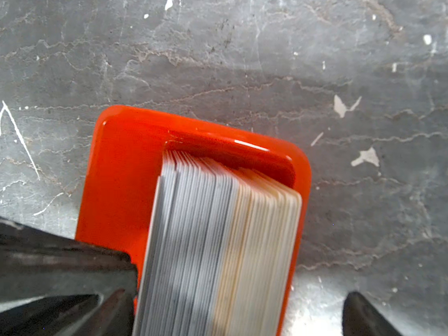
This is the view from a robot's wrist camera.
In the plane perpendicular to the gripper's axis, the tool must move to align with the orange tray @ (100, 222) by 6 cm to the left and 0 cm up.
Moving straight along its axis, the tool tip reaches the level of the orange tray after 4 cm.
